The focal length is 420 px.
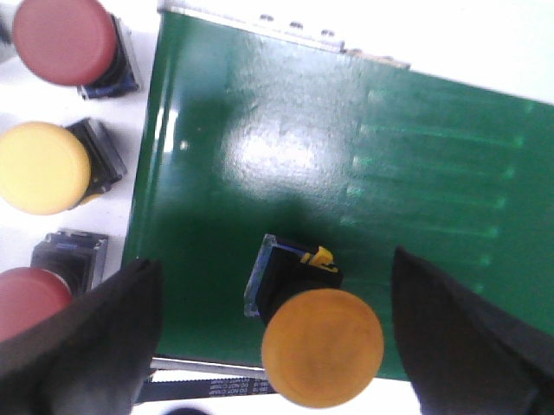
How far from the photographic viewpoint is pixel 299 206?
19.8cm

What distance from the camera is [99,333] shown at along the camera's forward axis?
80 mm

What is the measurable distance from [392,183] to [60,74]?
0.496 ft

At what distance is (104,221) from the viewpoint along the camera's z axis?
25.5 centimetres

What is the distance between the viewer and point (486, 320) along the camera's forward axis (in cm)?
8.0

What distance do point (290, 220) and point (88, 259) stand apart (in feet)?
0.362

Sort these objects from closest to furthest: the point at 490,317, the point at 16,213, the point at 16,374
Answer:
the point at 16,374 → the point at 490,317 → the point at 16,213

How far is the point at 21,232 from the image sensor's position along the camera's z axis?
250 millimetres

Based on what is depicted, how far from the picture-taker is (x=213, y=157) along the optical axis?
7.44 inches

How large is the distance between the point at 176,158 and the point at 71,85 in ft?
0.166

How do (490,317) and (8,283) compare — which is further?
(8,283)

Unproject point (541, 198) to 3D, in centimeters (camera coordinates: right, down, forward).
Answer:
(13.1, 0.5, 21.3)

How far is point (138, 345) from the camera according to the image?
3.82 inches

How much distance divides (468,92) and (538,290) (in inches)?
4.30

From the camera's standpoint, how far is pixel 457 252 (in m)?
0.211

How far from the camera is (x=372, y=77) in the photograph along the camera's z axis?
0.192 metres

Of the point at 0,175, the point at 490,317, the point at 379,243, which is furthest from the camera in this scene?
the point at 379,243

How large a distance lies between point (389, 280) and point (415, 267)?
104 millimetres

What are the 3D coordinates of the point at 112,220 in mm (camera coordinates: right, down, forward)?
(-99, 20, 255)

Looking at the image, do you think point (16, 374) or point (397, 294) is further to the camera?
point (397, 294)

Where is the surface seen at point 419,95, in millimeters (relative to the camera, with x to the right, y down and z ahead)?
(65, -43, 196)

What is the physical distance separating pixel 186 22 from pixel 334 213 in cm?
10.6

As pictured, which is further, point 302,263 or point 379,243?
point 379,243
